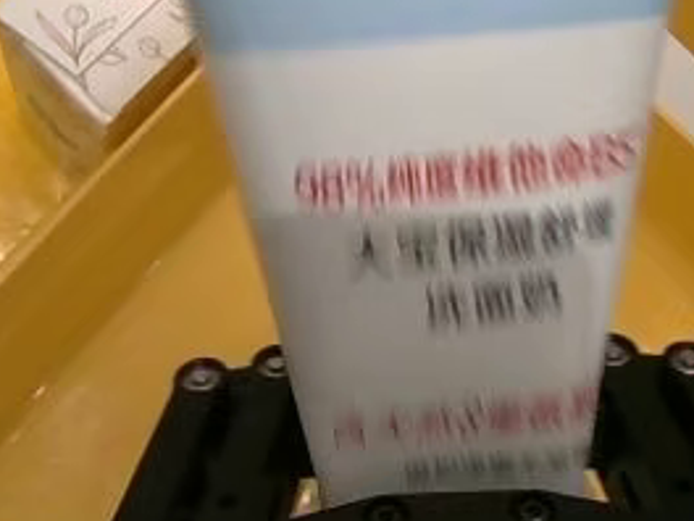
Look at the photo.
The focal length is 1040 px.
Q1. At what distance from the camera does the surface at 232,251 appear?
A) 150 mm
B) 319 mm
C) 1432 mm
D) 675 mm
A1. B

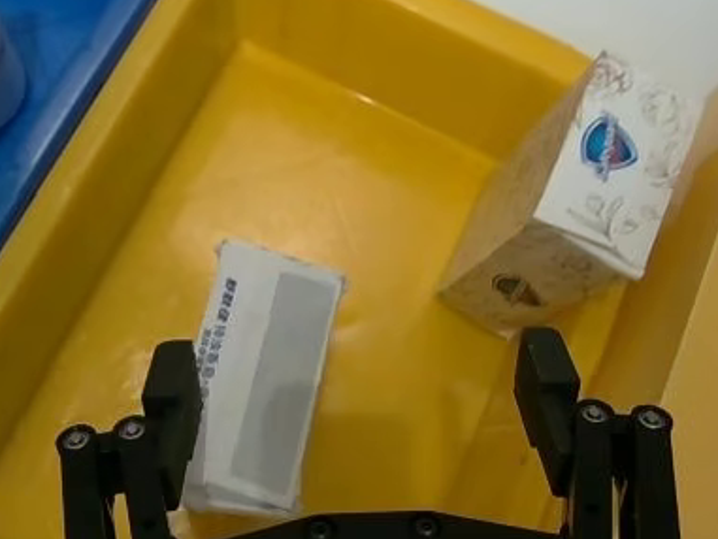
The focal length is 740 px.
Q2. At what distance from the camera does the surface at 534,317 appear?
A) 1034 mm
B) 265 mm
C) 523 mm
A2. B

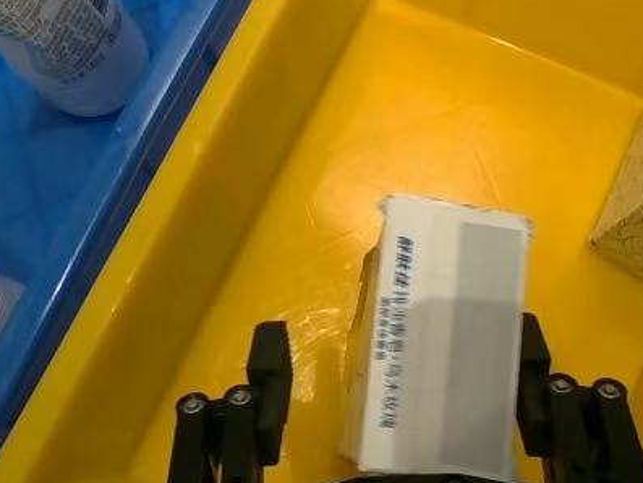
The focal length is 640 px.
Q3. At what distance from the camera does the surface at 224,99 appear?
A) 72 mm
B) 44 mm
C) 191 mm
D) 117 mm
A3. C

